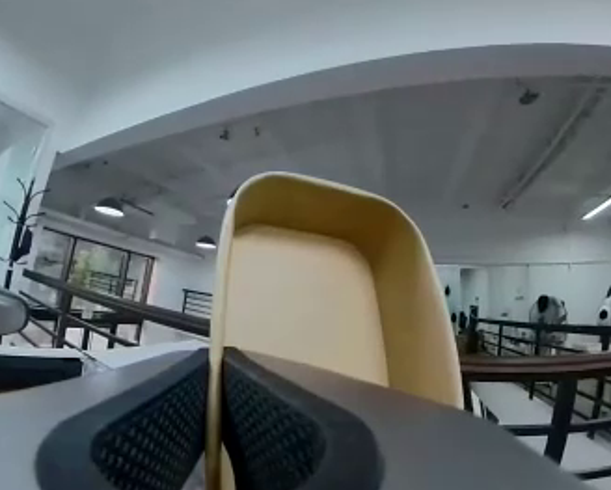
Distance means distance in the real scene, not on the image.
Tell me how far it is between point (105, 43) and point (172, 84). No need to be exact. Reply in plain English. Best guess: 1.7 meters.
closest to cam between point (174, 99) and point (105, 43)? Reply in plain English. I'd say point (174, 99).
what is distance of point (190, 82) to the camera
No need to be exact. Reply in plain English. Roughly 1.4 meters from the viewpoint.
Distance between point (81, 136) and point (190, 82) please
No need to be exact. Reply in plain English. My estimate is 1.2 meters.
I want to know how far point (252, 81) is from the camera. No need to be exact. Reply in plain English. Looks like 1.3 meters.
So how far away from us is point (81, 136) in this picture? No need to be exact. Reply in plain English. 1.7 meters, roughly.
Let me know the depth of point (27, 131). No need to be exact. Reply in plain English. The depth is 1.6 meters.
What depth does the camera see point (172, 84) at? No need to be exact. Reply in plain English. I'd estimate 1.5 meters.
